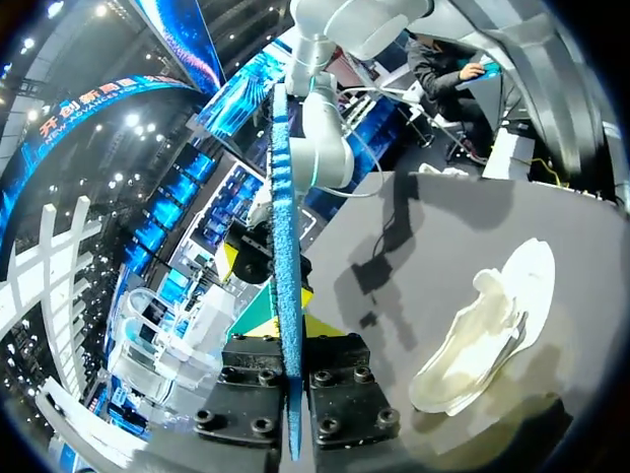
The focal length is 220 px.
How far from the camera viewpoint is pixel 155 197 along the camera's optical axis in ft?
17.391

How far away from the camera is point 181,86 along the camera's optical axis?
3.494 meters

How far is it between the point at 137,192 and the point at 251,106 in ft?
18.553

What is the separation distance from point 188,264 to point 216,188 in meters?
2.564

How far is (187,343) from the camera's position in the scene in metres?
4.457

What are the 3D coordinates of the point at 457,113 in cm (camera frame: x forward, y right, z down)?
(105.4, 98.8, -84.2)

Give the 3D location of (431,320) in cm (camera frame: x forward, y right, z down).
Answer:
(33.2, 21.6, 15.3)

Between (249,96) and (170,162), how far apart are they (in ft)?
15.906

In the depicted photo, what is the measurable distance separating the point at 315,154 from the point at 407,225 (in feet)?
1.058

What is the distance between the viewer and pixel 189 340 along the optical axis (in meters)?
4.460

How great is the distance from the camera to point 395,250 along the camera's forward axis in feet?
1.765

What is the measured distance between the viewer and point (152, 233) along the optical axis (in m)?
5.467

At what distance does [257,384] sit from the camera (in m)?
0.062

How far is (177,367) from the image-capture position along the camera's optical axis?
14.104 feet

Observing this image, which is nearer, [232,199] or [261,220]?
[261,220]

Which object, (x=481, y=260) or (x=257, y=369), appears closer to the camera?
(x=257, y=369)

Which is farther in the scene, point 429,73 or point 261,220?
point 429,73

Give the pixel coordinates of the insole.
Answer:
[285, 238]

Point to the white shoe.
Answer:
[490,334]
